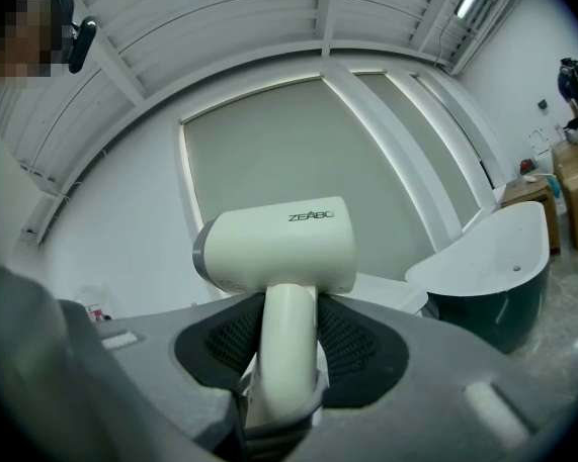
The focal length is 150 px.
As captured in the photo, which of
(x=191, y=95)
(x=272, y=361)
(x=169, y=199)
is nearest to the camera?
(x=272, y=361)

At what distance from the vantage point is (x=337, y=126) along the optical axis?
1092mm

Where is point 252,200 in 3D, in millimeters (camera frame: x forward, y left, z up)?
(1021, 251, 207)

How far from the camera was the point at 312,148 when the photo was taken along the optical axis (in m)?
1.068

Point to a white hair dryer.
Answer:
(280,247)

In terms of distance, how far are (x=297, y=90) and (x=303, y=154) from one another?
31.81 inches

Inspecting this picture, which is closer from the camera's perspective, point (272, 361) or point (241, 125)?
point (272, 361)

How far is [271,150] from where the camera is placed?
1070mm

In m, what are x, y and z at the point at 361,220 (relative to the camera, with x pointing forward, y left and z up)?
(0.991, -0.504, 0.067)

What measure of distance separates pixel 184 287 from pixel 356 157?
4.804 feet

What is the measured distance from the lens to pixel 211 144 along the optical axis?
1.093m

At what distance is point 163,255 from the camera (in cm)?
78.6

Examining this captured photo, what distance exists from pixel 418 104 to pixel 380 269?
1.928 metres

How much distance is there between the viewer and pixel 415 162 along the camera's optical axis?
86.5 cm

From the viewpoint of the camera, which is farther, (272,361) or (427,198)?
(427,198)

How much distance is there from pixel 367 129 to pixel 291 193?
92.9 centimetres

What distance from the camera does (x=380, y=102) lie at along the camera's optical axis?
0.934 metres

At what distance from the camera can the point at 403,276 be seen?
93.5cm
